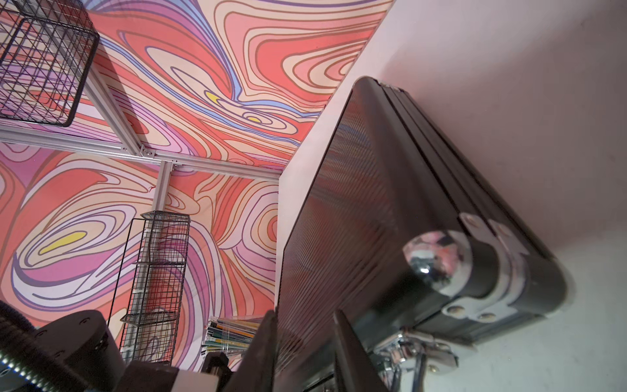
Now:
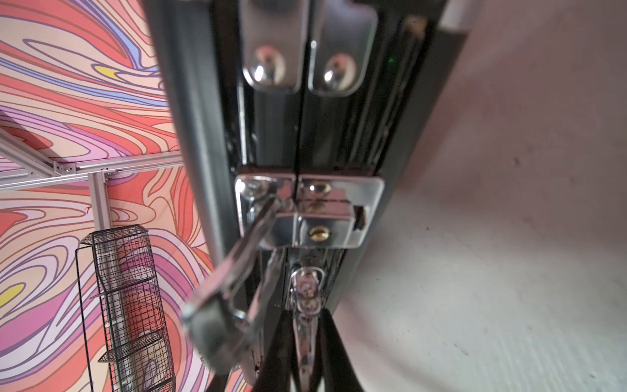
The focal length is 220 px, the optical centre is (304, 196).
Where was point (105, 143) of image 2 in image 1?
[183, 142]
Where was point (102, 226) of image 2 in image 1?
[157, 206]
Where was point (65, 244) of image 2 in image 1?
[125, 211]
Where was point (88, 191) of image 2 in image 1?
[157, 174]
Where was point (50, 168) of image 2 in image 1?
[138, 149]
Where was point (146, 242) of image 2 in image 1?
[185, 231]
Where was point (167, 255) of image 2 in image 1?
[197, 248]
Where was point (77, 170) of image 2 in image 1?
[155, 155]
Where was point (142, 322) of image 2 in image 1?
[160, 300]
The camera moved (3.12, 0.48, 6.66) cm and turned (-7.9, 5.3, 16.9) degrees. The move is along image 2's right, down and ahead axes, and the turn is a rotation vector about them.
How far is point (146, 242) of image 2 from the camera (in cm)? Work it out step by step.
Match in image 1: (185, 231)
Lens distortion: small
Without the rotation = (185, 231) rotated by (7.9, -5.3, -16.9) degrees = (172, 239)
Parallax in x = 172 - 146 = 26 px
Pixels from centre = 172 - 304 = -132 px
Depth = (focal length * move right - pixels from centre * move ahead) / parallax = (220 * 3.12 - (-132) * 6.66) / 26 = (686.4 - (-879.12)) / 26 = 1565.52 / 26 = 60.2 cm
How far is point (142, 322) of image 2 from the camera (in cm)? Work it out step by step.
Match in image 1: (160, 300)
Lens distortion: small, but non-square pixels can throw off triangulation
Estimated depth ≈ 54.5 cm
